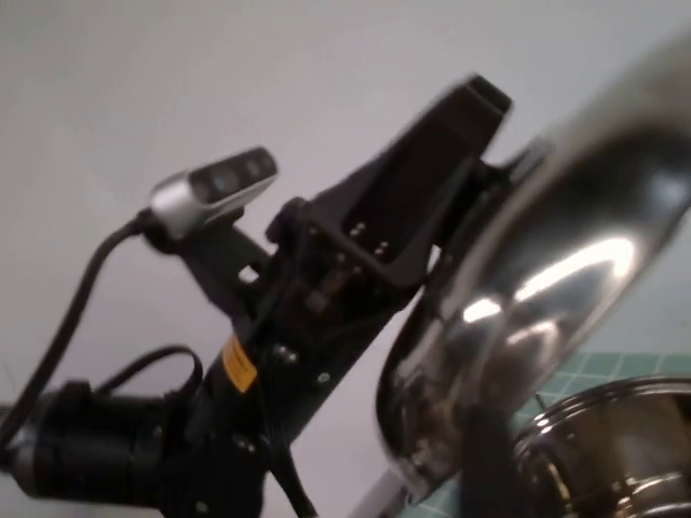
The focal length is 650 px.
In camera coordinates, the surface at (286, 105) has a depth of eight hundred forty-nine millimetres.
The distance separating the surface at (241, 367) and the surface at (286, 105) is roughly six hundred twenty-one millimetres.
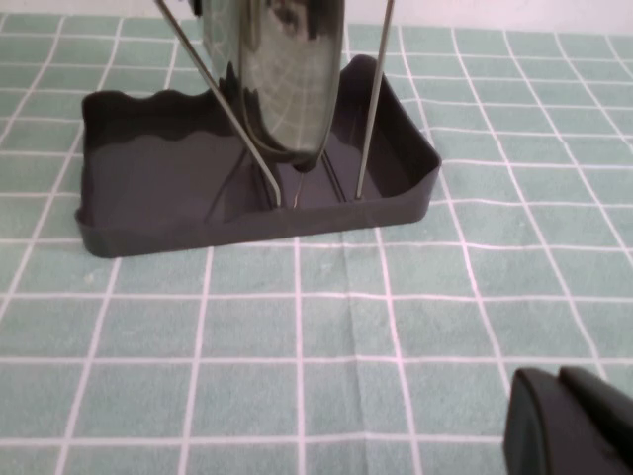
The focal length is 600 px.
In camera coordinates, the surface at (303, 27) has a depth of two hundred forty-four millimetres.
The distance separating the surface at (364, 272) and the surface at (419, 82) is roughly two hundred twenty-six millimetres.
